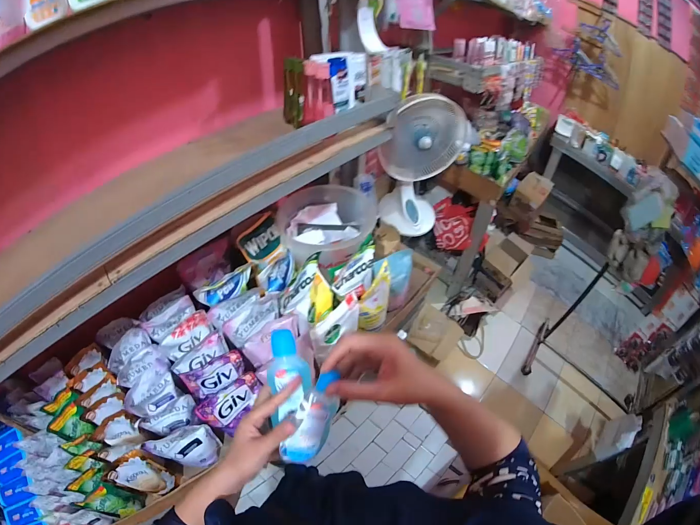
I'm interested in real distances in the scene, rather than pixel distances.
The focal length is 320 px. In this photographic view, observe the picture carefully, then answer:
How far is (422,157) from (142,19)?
40.70 inches

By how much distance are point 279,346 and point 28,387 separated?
2.215 ft

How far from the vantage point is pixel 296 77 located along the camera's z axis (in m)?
0.583

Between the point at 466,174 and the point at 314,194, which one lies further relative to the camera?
the point at 466,174

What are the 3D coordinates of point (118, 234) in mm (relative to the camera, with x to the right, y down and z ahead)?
(-288, -34, 315)

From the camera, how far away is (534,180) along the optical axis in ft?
6.307

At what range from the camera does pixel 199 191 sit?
1.297 feet

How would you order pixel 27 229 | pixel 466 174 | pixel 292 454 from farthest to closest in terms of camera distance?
pixel 466 174
pixel 27 229
pixel 292 454

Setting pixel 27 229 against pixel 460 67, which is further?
pixel 460 67

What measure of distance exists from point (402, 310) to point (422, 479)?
91.9 cm

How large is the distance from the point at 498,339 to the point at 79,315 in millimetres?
1841

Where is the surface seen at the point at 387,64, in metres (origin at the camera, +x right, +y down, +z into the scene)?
(0.156, -0.647, 0.891)

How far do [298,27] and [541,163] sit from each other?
7.102 feet

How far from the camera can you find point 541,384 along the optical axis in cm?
147.1

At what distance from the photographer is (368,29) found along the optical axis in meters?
0.582

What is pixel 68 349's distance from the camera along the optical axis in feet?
1.546

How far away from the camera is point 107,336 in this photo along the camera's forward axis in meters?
0.560

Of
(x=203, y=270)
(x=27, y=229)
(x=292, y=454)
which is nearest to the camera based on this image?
(x=292, y=454)

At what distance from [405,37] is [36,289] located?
4.130 feet

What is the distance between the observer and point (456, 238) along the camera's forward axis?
1.466 m

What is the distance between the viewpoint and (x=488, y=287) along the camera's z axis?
1.795m

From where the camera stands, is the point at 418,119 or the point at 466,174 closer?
the point at 418,119

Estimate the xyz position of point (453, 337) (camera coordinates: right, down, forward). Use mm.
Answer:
(566, 400, 1592)
